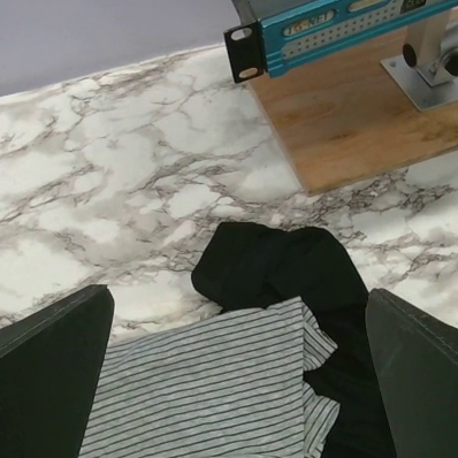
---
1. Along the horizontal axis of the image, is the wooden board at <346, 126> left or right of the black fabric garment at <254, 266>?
Right.
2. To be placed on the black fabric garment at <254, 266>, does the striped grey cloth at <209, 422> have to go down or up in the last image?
Up.
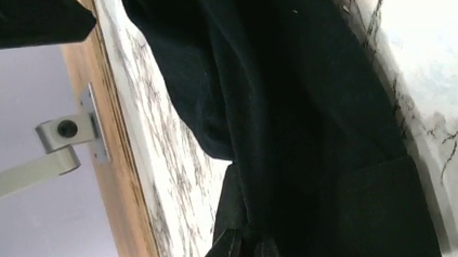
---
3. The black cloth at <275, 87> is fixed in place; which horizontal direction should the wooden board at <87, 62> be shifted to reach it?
Right.
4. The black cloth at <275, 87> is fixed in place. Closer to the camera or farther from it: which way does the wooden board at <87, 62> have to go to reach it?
Closer.
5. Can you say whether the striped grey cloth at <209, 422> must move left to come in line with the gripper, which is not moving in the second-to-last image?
No.
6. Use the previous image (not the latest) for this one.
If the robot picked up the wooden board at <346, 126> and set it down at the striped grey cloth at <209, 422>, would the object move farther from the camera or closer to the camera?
Closer.
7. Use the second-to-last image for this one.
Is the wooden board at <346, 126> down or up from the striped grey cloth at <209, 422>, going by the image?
Up.
